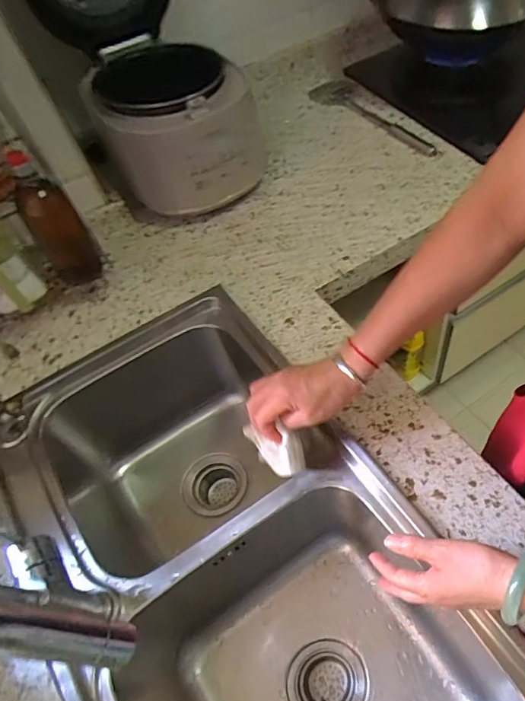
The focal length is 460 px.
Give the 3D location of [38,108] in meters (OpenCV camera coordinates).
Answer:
(-0.286, -0.312, 0.760)

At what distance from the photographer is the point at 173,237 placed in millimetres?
874

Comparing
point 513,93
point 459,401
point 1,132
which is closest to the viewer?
point 1,132

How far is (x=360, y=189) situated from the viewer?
0.865 metres

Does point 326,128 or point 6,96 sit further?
point 326,128

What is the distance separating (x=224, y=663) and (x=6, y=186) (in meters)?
0.695

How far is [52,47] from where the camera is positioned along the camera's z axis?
848mm

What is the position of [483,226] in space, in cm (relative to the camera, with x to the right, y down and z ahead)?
(19.7, -10.3, 38.9)

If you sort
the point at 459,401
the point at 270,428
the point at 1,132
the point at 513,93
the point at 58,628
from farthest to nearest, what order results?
the point at 459,401 → the point at 513,93 → the point at 1,132 → the point at 270,428 → the point at 58,628

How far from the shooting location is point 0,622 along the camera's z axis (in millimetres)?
210

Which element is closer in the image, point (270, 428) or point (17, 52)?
point (270, 428)

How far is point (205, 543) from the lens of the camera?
53.1cm

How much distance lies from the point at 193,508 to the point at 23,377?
0.309 meters

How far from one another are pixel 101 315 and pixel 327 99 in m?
0.674

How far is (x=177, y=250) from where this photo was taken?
84.3cm

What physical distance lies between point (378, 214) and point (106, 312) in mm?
473

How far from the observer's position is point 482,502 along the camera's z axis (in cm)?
46.8

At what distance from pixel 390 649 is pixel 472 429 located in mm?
916

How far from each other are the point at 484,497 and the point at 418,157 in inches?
26.35

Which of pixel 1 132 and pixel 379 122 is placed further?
pixel 379 122

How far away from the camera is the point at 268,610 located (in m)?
0.627

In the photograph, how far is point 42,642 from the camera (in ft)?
0.706

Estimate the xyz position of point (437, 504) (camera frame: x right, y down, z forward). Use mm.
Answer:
(206, 182, 479)
